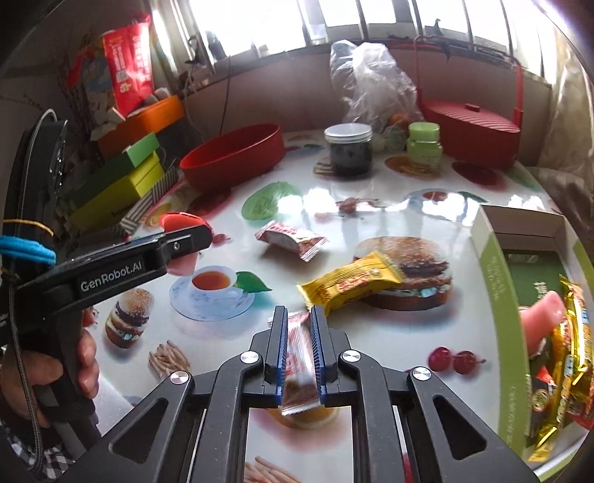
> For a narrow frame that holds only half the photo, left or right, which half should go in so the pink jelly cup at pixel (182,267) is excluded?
Right
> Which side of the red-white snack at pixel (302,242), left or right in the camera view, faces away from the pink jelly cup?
Right
